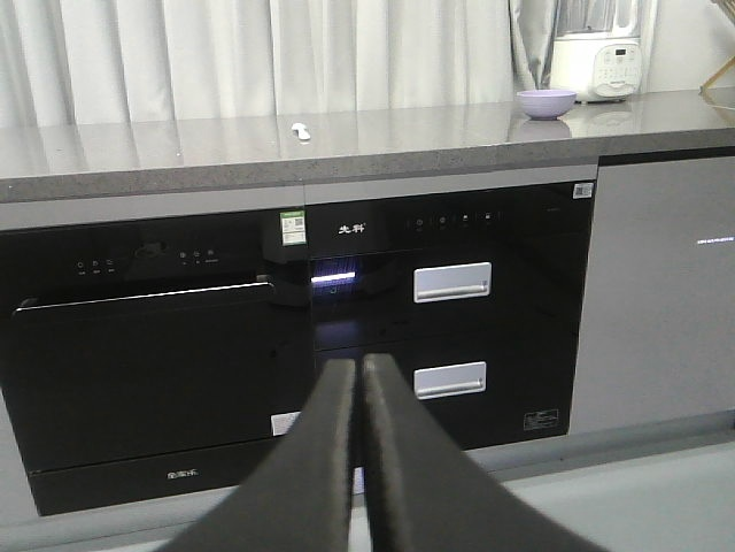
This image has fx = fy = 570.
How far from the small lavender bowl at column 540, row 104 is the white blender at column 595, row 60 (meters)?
0.339 m
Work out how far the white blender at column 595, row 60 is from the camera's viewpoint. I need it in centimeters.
149.5 cm
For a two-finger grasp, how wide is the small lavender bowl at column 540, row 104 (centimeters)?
6.4 cm
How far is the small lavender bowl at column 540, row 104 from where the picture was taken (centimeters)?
128.5 cm
